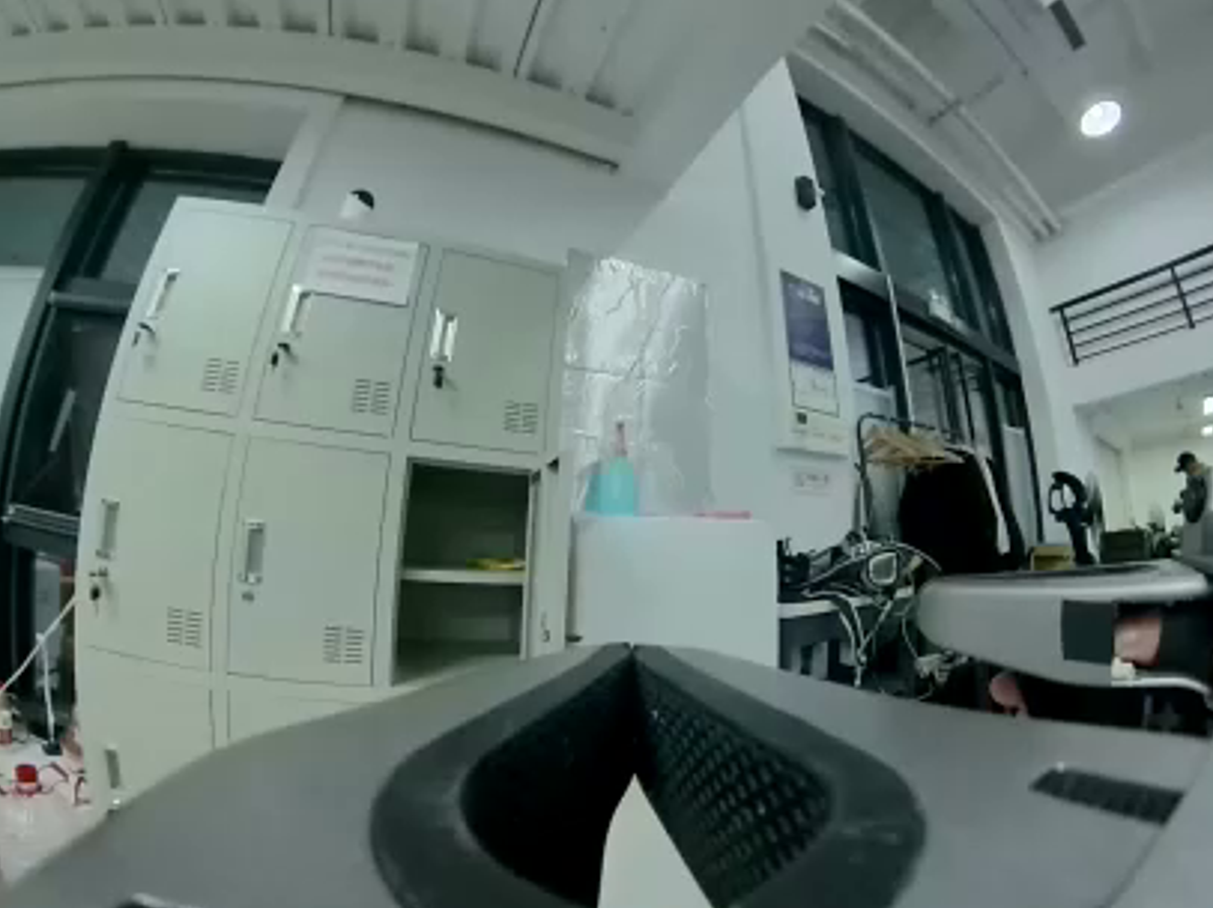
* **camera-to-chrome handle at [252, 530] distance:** 70.3 centimeters
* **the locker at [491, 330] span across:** 27.7 centimeters
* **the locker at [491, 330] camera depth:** 100.0 centimeters
